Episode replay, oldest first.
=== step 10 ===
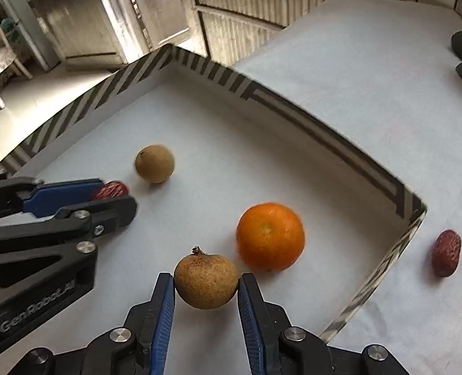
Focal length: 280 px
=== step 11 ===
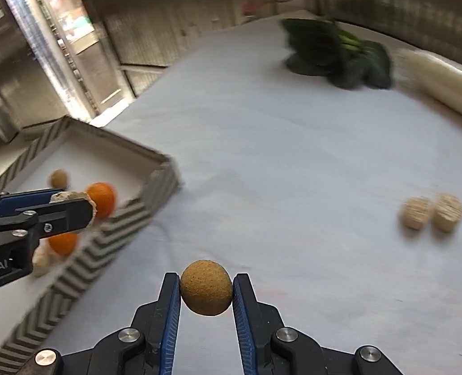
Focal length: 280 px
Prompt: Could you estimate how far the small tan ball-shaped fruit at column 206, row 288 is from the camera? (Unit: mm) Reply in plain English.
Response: The scene depth at the small tan ball-shaped fruit at column 206, row 288 is 107 mm.

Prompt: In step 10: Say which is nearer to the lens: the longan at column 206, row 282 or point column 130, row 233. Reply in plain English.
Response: Between the longan at column 206, row 282 and point column 130, row 233, the lens is nearest to the longan at column 206, row 282.

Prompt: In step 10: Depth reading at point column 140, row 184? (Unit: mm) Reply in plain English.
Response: Relative to the camera, point column 140, row 184 sits at a depth of 174 mm.

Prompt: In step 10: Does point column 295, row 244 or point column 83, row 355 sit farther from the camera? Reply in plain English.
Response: Comparing point column 83, row 355 and point column 295, row 244, the more distant object is point column 295, row 244.

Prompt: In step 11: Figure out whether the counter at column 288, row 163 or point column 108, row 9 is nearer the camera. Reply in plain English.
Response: Comparing point column 108, row 9 with the counter at column 288, row 163, the nearer to the camera is the counter at column 288, row 163.

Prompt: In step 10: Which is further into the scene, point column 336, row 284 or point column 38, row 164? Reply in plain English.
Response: Seen from the camera, of point column 336, row 284 and point column 38, row 164 the further one is point column 38, row 164.

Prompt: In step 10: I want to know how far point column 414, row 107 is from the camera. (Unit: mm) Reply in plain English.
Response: Measured from the camera, point column 414, row 107 is 195 mm away.

